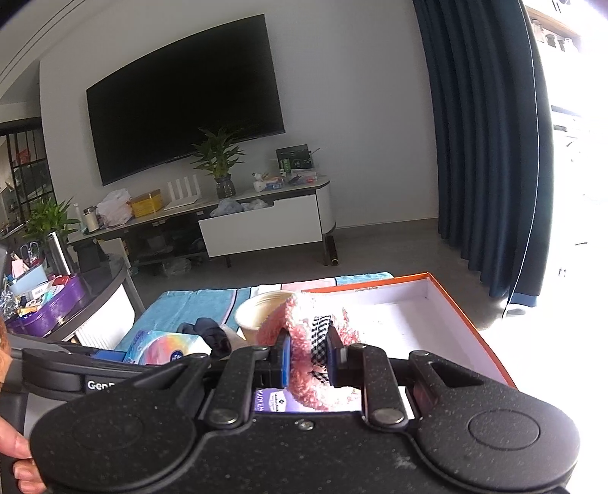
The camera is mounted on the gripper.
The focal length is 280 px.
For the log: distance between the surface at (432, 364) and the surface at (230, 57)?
69.5 in

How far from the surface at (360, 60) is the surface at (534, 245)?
52.2 in

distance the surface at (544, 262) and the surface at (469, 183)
20.5 in

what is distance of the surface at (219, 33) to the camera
46.5 in

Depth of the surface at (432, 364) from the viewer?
3.2 in

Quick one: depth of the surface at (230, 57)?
49.5 in

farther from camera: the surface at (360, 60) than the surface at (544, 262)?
yep

